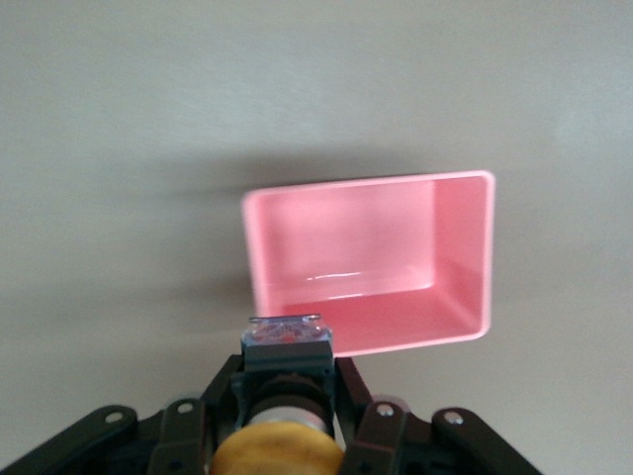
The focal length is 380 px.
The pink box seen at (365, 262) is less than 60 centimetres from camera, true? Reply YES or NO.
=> YES
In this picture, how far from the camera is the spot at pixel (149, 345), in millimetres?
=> Roughly 298 millimetres from the viewpoint.
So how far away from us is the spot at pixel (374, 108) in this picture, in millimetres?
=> Approximately 277 millimetres.
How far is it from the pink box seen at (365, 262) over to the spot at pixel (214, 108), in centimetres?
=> roughly 15.8 centimetres
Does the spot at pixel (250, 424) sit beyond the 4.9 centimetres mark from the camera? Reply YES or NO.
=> YES
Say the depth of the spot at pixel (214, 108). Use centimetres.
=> Maybe 26.4 centimetres.
